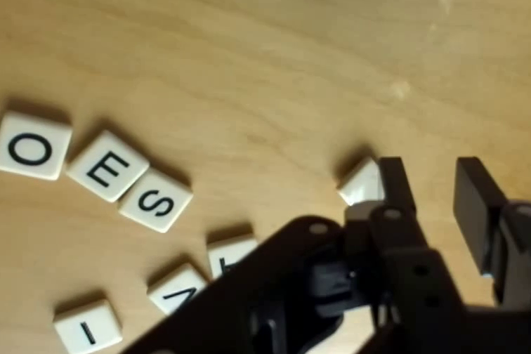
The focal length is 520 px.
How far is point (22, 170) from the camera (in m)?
0.158
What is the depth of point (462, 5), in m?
0.192
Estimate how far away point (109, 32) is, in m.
0.156
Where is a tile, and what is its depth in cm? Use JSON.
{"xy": [32, 138], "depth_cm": 15.6}
